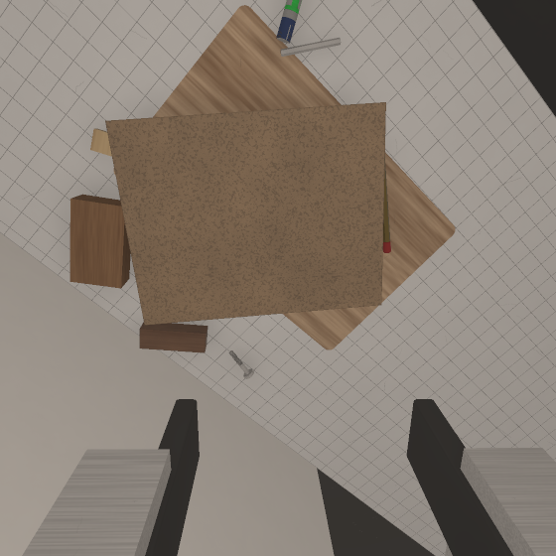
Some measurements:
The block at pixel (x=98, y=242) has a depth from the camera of 0.436 meters.
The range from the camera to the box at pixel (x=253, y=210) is 0.367 meters.
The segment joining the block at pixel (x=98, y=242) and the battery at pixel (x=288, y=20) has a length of 0.294 meters.
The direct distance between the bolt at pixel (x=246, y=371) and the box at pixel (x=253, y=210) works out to 0.241 meters.
